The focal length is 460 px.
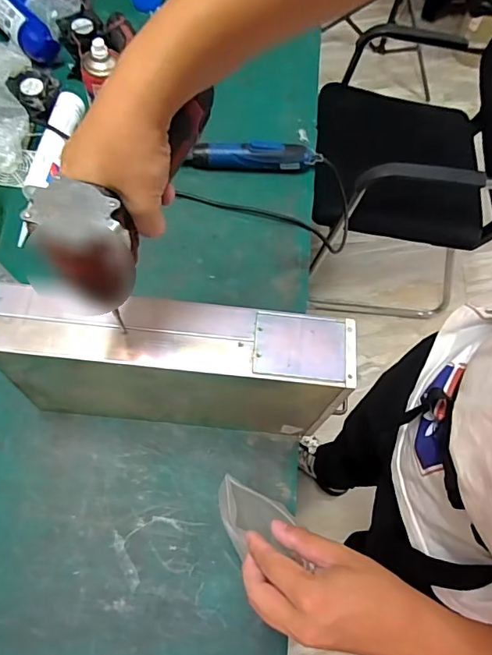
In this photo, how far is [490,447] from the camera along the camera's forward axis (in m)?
0.35

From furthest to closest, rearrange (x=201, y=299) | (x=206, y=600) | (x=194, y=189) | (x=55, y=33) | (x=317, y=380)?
(x=55, y=33)
(x=194, y=189)
(x=201, y=299)
(x=206, y=600)
(x=317, y=380)

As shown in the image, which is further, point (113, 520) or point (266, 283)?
point (266, 283)

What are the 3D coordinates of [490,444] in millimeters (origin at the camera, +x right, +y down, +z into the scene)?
(183, 91, 349)

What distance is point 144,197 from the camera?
1.139 ft

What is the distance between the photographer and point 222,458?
0.65 m

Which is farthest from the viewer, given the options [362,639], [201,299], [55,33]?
[55,33]

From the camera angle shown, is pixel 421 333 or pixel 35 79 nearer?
pixel 35 79

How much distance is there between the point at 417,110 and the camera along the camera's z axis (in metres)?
1.47

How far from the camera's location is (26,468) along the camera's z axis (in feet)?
1.99

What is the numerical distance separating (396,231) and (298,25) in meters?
1.05

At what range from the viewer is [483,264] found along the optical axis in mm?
1798

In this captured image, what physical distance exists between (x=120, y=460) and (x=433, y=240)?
105.9 cm

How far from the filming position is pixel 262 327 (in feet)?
1.69

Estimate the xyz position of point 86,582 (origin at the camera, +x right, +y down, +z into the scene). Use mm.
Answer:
(-207, 333, 552)

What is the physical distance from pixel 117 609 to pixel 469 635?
41.7 cm

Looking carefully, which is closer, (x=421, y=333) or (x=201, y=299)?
(x=201, y=299)

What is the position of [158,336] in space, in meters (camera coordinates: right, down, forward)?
(-0.096, 0.014, 0.498)

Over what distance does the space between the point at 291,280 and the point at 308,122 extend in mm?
361

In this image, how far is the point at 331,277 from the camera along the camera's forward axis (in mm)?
1680

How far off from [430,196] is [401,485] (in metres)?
0.86

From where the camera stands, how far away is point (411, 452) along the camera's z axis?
1.596ft
